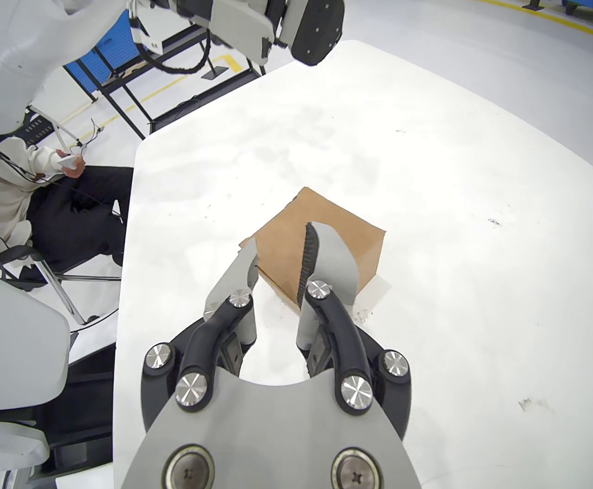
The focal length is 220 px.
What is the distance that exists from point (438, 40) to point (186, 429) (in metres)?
2.694

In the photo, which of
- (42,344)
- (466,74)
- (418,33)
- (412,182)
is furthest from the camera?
(418,33)

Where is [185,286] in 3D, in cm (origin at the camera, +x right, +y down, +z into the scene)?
(-12.3, 5.9, 28.5)

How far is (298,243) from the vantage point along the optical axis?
16.4 cm

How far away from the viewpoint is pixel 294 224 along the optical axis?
0.564 ft

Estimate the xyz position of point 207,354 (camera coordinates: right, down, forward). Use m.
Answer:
(-0.022, 0.034, 0.066)

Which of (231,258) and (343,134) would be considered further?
(343,134)

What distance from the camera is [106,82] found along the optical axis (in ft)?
3.170

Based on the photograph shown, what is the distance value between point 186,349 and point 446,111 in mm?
420

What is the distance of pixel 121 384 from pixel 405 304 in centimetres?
31.3

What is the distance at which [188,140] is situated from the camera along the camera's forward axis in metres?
0.479

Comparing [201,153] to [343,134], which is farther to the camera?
[201,153]

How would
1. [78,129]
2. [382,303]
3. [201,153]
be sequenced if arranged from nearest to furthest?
[382,303], [201,153], [78,129]

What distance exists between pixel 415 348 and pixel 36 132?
3.177m

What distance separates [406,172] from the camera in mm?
269

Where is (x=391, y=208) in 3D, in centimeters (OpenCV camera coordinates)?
(12.7, -3.7, 25.1)

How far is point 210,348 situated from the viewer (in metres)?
0.068

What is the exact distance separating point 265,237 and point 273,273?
0.100ft

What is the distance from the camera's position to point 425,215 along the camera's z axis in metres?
0.234

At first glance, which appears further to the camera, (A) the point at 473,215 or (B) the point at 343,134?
(B) the point at 343,134

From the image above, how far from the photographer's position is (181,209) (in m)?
0.367

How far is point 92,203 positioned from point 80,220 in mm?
99

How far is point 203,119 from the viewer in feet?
1.670
